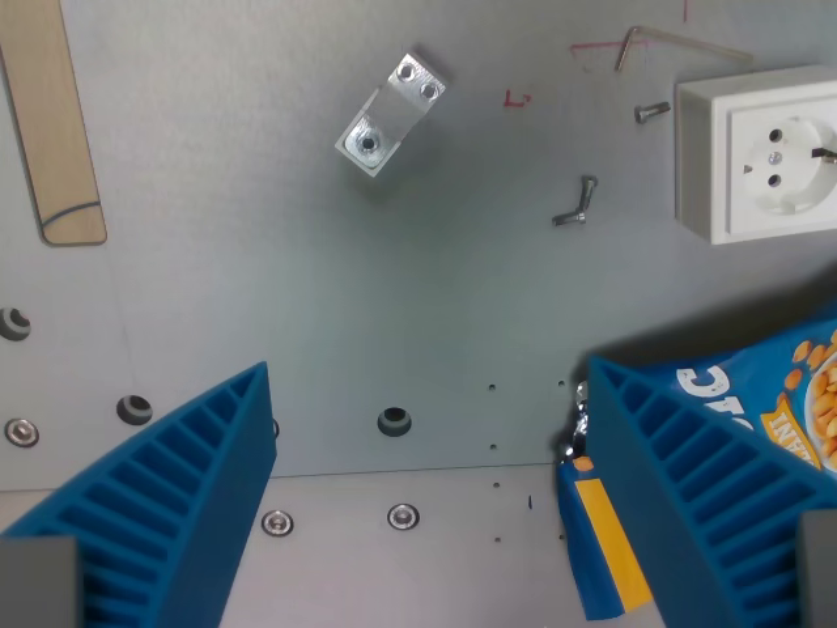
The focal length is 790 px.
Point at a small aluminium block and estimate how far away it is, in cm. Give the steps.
Location: (389, 113)
Edges: (353, 161), (429, 65)
Size in pixels = sqrt((429 - 353)^2 + (161 - 65)^2) = 122 px
True size: about 4.8 cm
Distance from the camera = focal length * true size / size in pixels = 790 * 4.8 / 122 = 31.1 cm
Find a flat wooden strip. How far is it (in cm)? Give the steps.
Location: (54, 123)
Edges: (17, 129), (81, 116)
Size in pixels = sqrt((81 - 17)^2 + (129 - 116)^2) = 65 px
True size: about 2.7 cm
Distance from the camera = focal length * true size / size in pixels = 790 * 2.7 / 65 = 32.8 cm
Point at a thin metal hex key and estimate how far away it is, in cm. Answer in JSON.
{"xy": [705, 46], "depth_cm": 31.6}
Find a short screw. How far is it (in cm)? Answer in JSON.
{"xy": [651, 113], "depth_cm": 32.6}
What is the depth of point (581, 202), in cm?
34.0
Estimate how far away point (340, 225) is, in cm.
34.2
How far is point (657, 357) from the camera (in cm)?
37.1
